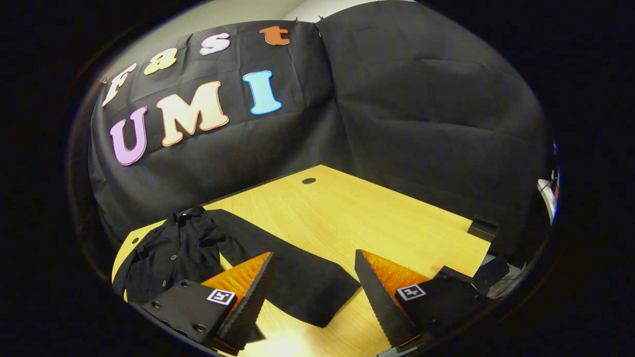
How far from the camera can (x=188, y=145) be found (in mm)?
631

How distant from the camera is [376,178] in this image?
3.317ft

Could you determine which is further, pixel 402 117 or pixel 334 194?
pixel 402 117

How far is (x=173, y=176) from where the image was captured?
0.61 meters

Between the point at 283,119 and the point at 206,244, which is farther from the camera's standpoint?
the point at 283,119

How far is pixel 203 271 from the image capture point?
23.9cm

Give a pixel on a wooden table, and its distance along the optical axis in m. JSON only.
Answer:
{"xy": [354, 213], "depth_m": 0.398}

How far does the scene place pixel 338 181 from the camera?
0.59 m

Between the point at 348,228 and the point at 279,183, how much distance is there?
0.41m

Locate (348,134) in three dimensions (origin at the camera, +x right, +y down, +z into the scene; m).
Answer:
(0.197, -0.322, 1.045)

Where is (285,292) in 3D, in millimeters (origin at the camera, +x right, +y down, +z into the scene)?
(-49, 205, 208)

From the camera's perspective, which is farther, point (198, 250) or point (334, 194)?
point (334, 194)

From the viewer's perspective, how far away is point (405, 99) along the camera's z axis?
65.2 cm

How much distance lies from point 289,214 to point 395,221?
271mm

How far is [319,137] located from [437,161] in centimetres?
66.3

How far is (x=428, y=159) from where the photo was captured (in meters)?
0.69

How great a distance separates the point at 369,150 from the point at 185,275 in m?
1.04

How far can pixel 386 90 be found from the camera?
70.2 centimetres
